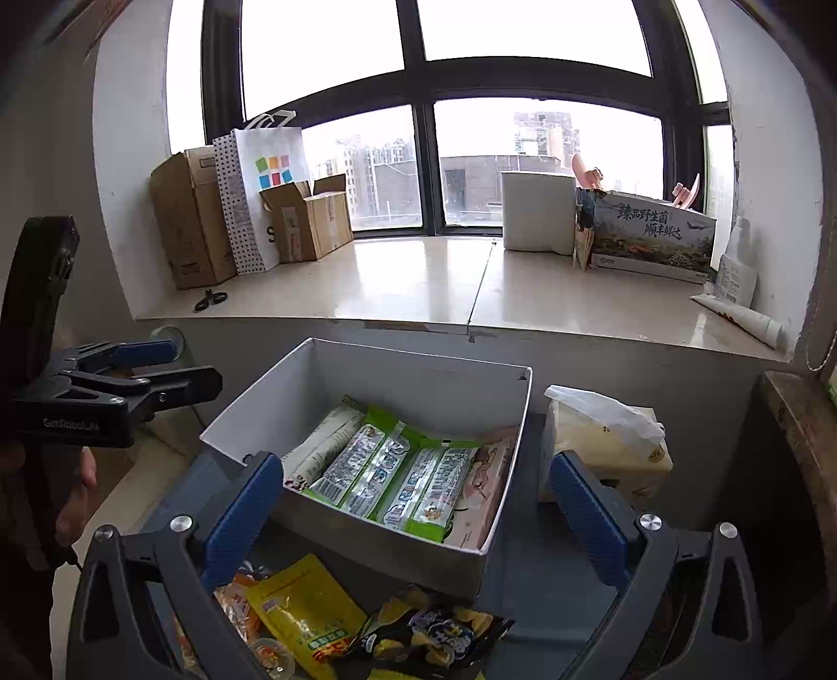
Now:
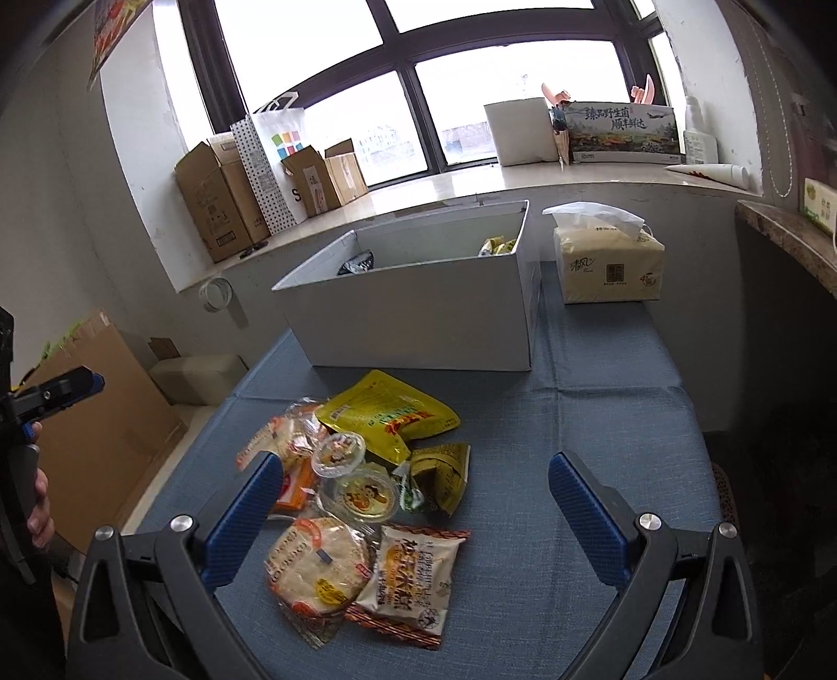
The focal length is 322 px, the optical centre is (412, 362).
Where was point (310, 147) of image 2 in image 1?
[293, 184]
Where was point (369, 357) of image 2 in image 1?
[305, 534]
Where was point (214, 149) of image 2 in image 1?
[191, 165]
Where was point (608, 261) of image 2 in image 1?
[603, 476]
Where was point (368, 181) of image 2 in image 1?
[354, 226]
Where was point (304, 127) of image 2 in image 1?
[297, 151]
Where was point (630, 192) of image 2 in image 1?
[655, 354]
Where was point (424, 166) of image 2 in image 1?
[419, 222]
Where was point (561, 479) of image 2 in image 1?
on the gripper
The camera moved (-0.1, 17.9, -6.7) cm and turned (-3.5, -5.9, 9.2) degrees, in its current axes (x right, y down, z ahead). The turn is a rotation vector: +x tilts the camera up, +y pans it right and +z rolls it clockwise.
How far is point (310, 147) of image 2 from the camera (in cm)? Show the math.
Match in image 1: (293, 184)
Lens distortion: too large to triangulate
Depth ≈ 71.4 cm
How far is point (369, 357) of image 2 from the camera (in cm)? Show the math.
Match in image 1: (305, 534)
Lens distortion: too large to triangulate
Depth ≈ 37.1 cm
